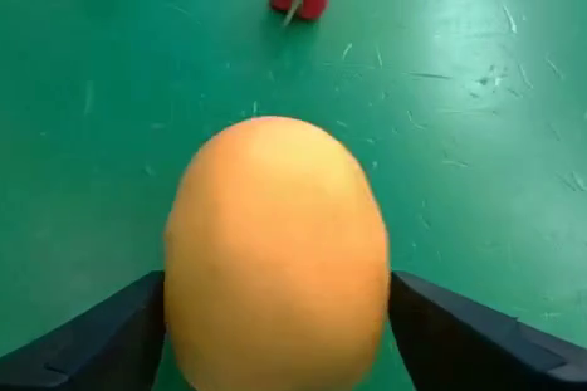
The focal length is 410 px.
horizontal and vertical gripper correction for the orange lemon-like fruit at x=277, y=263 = 0.5 cm left, 1.9 cm up
